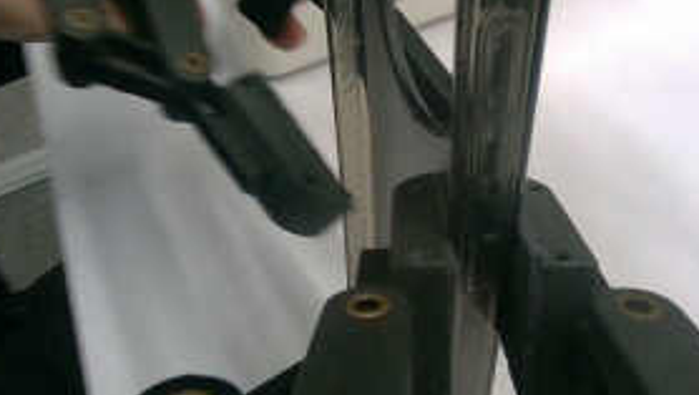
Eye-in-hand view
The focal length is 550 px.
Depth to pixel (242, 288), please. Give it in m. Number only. 0.254
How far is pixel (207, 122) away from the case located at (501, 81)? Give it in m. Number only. 0.079
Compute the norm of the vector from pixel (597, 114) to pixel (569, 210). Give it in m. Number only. 0.068
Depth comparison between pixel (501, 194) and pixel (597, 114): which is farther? pixel (597, 114)
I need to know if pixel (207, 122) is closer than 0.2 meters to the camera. yep
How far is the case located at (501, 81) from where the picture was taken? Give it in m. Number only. 0.071
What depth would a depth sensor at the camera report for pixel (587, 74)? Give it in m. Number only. 0.304
